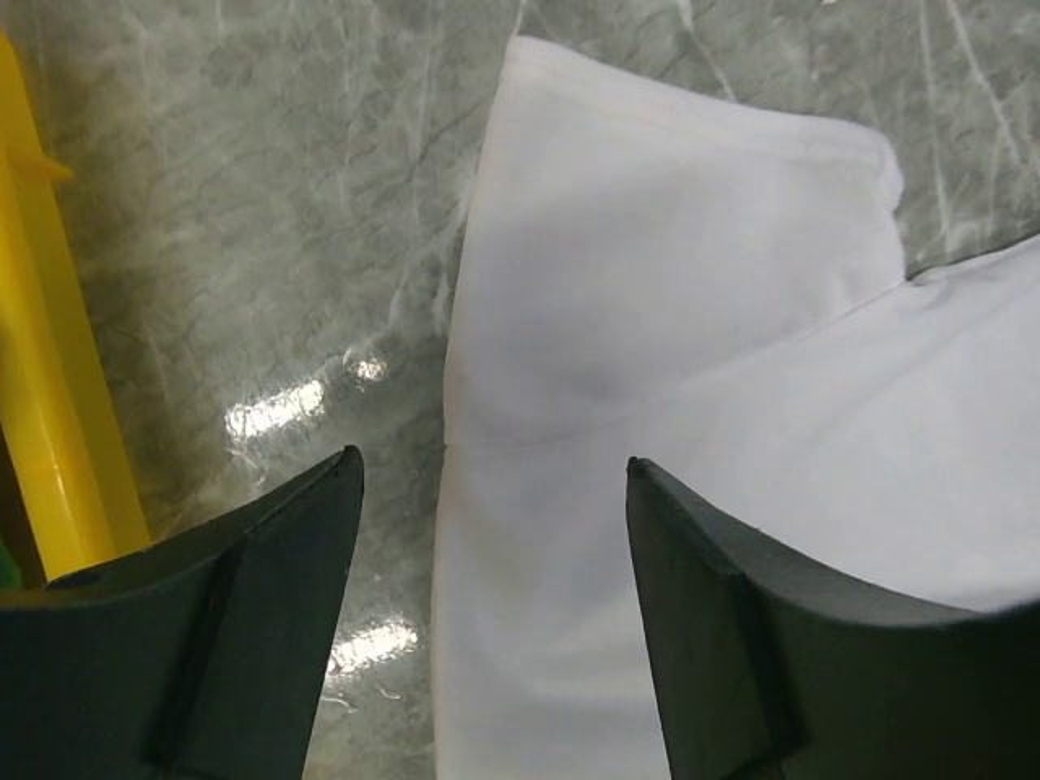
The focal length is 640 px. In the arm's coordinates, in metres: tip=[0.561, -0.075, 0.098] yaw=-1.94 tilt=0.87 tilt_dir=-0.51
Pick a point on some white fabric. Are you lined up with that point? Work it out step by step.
White fabric: at (684, 296)
Spot straight below the gripper: (467, 439)
Offset right in the image ≈ 0.080 m
Offset up in the image ≈ 0.053 m
Image right, in the arm's axes = (cos(yaw), sin(yaw)) = (cos(-1.94), sin(-1.94)) = (-0.361, -0.933)
Image up, in the arm's axes = (-sin(yaw), cos(yaw)) = (0.933, -0.361)
Move = offset right * image right + offset up * image up = 0.080 * (-0.361, -0.933) + 0.053 * (0.933, -0.361) = (0.021, -0.094) m
Goal = tip + move = (0.561, -0.075) + (0.021, -0.094) = (0.582, -0.169) m
Distance to move = sqrt(0.021^2 + (-0.094)^2) = 0.096 m
Lined up (within 0.02 m)? 0.096 >= 0.02, so no
